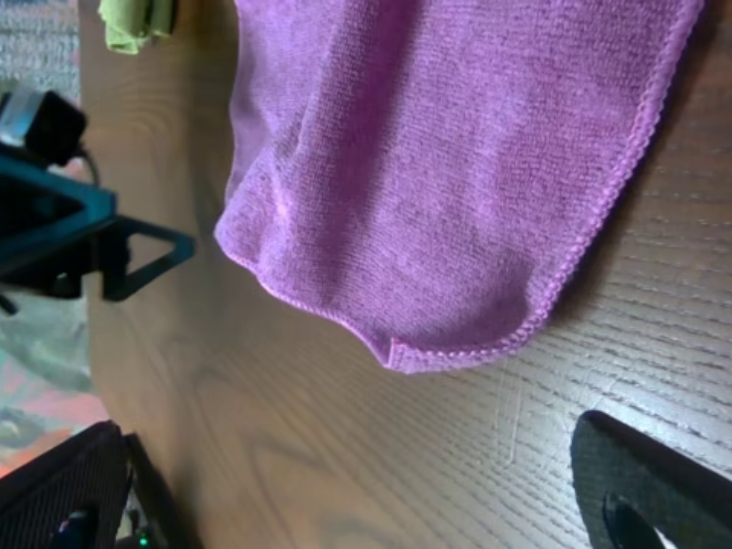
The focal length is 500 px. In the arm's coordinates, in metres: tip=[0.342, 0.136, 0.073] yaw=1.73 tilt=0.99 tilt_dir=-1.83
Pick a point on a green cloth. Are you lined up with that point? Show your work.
Green cloth: pixel (127, 25)
Where the gripper would land if lowered vertically: (575, 378)
Offset right in the picture: about -0.362 m
Offset up in the picture: about 0.208 m
Picture right, in the arm's axes = (cos(yaw), sin(yaw)) = (cos(1.73), sin(1.73)) = (-0.159, 0.987)
Picture up, in the arm's axes = (-sin(yaw), cos(yaw)) = (-0.987, -0.159)
Move = offset right * picture right + offset up * picture up = -0.362 * (-0.159, 0.987) + 0.208 * (-0.987, -0.159) = (-0.148, -0.390) m
New position = tip + move = (0.342, 0.136) + (-0.148, -0.390) = (0.194, -0.254) m
Distance to move = sqrt((-0.148)^2 + (-0.390)^2) = 0.417 m
Lined up (within 0.02 m)? 0.417 >= 0.02, so no
